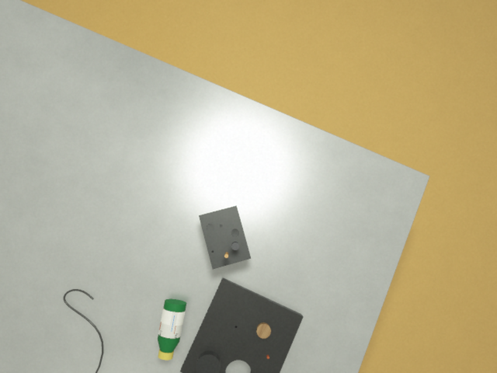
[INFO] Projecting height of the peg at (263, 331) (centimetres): 0.9 centimeters
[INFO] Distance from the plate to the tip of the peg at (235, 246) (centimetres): 3.5 centimeters
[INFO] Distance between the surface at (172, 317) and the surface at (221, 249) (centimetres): 16.9 centimeters
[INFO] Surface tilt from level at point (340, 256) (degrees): 0°
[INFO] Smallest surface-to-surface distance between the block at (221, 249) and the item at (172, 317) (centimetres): 9.3 centimeters
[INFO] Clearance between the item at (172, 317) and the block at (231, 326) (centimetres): 2.5 centimeters
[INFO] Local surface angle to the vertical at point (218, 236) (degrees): 90°
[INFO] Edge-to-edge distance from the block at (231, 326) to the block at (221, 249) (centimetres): 2.9 centimeters
